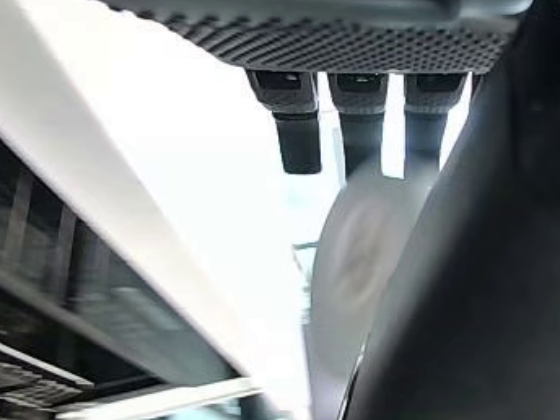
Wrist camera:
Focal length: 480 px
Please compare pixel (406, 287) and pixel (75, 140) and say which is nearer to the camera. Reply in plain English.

Comparing how far pixel (406, 287) and pixel (75, 140) are from the camera, the nearer is pixel (406, 287).

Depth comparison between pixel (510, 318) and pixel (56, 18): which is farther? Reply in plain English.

Checking pixel (510, 318) against pixel (56, 18), the farther from the camera turns out to be pixel (56, 18).

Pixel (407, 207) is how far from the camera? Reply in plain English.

The image puts pixel (407, 207) at a depth of 0.124 m.

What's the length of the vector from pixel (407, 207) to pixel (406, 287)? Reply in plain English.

Pixel (406, 287) lies at a distance from pixel (407, 207) of about 0.062 m.

